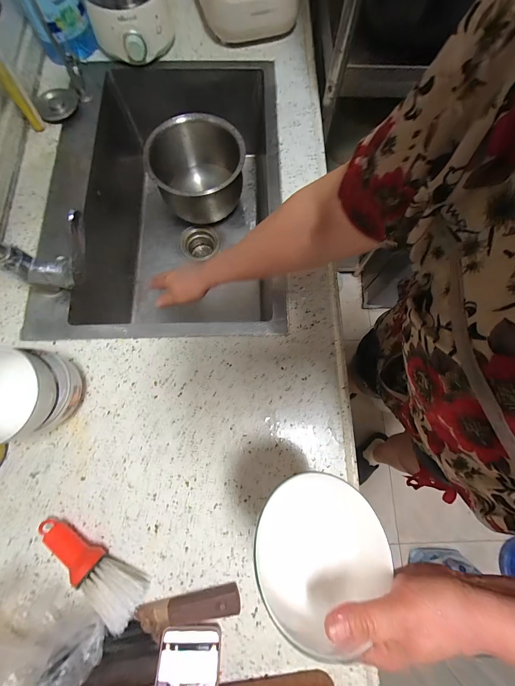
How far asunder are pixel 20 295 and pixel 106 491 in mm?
359

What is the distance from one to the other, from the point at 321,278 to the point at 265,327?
133 mm

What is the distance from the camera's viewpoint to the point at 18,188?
1.734 ft

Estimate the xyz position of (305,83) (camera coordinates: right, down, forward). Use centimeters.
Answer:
(10.4, -56.7, 60.8)

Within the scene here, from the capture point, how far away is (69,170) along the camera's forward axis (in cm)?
55.0

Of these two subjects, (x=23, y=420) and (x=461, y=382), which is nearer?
(x=461, y=382)

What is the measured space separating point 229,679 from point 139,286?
0.71 meters

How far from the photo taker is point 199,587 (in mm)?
372

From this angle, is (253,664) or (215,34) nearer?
(253,664)

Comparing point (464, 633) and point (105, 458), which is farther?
point (105, 458)

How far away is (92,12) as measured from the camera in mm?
506

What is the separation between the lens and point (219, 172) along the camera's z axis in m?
0.74

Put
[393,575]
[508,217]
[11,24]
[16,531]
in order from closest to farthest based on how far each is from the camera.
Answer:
[508,217] < [393,575] < [16,531] < [11,24]

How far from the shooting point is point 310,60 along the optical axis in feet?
2.08

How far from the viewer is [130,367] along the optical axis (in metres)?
0.45

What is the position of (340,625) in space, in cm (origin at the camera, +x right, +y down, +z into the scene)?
(5.7, 19.3, 19.0)

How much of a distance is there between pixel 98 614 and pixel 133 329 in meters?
0.37

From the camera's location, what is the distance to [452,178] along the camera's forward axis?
152 mm

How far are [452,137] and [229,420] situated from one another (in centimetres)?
38.8

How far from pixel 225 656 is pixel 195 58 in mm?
1049

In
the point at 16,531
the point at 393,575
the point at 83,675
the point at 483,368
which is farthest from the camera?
the point at 16,531

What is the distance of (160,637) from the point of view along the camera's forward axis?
350 mm

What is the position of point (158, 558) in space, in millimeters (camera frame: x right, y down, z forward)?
(-136, 296, 381)
